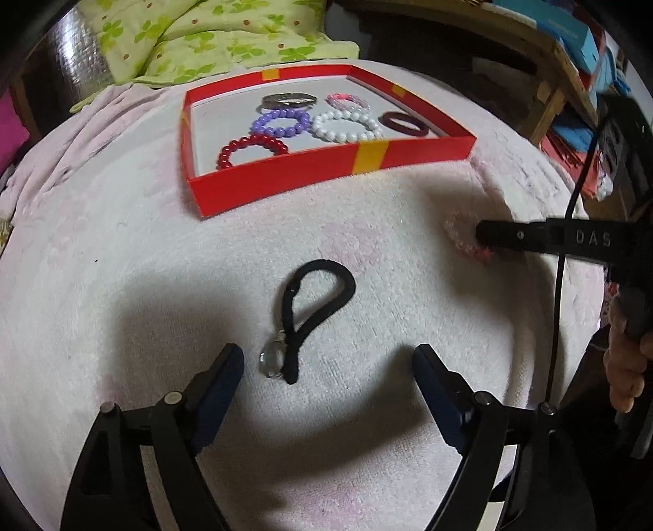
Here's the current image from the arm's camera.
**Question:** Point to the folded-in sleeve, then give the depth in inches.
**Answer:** This photo doesn't show any folded-in sleeve.

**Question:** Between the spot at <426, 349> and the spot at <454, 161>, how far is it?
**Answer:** It's about 8.0 inches.

